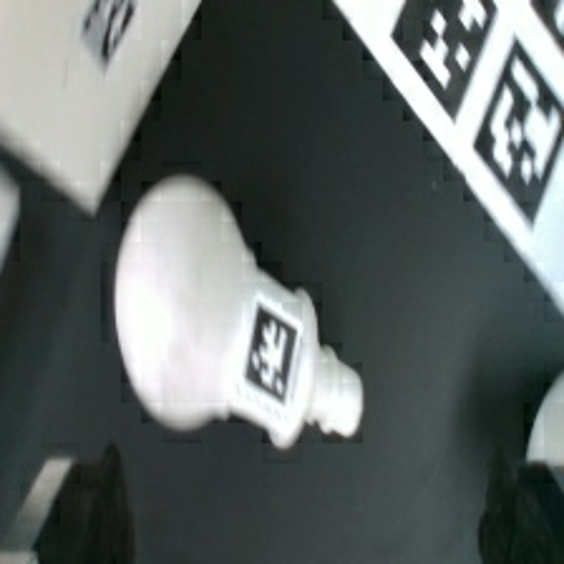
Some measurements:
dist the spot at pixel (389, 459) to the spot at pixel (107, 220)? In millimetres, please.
173 millimetres
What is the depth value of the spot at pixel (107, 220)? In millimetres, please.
209 millimetres
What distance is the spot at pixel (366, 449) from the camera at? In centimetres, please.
23.0 centimetres
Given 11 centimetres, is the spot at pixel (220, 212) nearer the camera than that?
no
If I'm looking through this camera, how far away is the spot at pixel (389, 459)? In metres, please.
0.232 metres
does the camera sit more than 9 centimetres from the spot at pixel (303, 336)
yes
